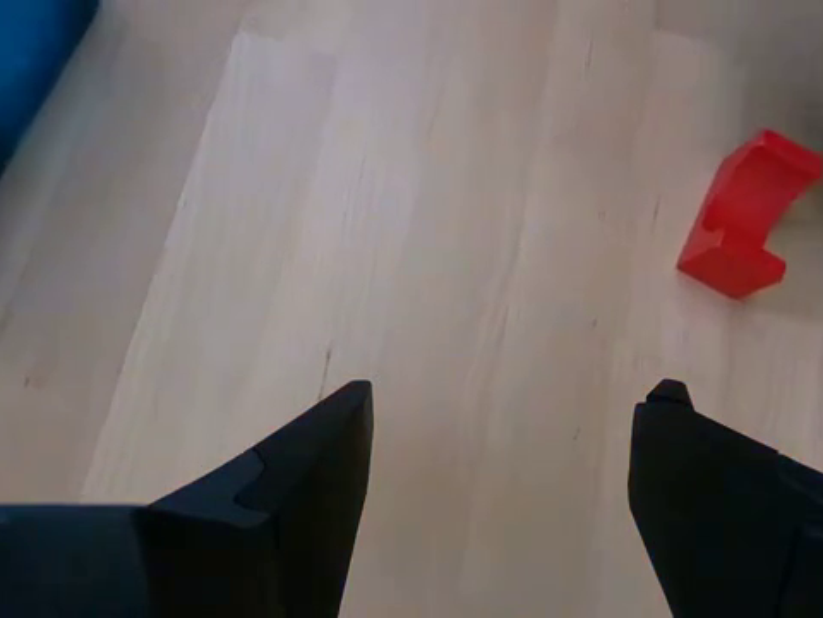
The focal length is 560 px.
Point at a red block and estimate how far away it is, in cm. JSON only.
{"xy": [770, 170], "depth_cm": 23.1}
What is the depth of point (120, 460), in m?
0.200
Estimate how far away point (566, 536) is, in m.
0.210
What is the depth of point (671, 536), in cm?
8.3
